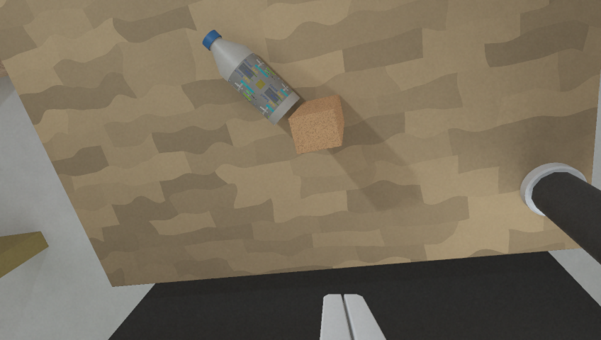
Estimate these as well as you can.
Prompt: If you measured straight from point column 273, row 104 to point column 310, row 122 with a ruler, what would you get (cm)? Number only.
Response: 10.7

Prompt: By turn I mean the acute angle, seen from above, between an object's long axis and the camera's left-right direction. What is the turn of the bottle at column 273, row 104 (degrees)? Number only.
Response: 43

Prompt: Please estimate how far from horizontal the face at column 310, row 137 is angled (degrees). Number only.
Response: 0

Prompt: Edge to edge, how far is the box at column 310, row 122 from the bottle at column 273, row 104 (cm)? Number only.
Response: 0.9

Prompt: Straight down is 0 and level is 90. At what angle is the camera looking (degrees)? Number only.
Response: 22

